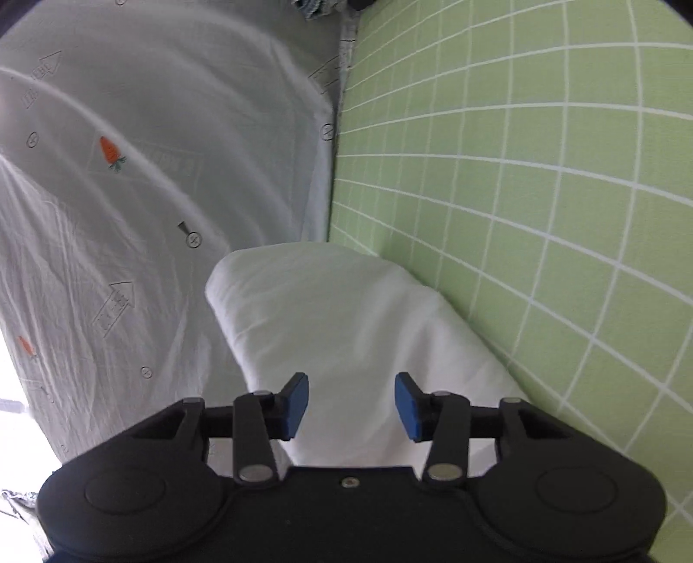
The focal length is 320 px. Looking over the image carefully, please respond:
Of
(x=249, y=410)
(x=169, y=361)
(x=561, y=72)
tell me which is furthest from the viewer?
(x=169, y=361)

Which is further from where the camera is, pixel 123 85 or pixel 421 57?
pixel 123 85

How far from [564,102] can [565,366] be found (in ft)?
0.453

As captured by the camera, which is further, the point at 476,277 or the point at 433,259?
the point at 433,259

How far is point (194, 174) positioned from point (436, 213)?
15.89 inches

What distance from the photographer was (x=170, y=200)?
44.8cm

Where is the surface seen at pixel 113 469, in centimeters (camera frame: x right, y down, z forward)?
(-4.9, 3.5, 4.6)

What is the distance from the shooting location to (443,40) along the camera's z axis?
20.3 cm

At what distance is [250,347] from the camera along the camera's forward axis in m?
0.199

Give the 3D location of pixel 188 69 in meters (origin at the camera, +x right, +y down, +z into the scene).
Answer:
(-0.253, -0.354, 0.353)

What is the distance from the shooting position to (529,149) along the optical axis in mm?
150

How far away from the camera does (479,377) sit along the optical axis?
17.5cm

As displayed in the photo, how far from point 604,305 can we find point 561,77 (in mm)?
122

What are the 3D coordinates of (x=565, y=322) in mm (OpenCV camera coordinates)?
(106, 11, 138)

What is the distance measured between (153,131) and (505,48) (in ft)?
1.602

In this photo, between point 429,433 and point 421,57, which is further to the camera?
point 421,57

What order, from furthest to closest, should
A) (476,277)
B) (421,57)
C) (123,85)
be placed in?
(123,85)
(421,57)
(476,277)

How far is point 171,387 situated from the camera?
0.572 metres

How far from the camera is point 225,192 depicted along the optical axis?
481mm

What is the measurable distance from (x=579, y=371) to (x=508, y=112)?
0.509 feet

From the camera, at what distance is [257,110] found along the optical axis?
16.81 inches

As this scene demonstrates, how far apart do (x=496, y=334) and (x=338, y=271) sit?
131 mm

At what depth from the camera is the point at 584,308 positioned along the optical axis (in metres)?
0.126
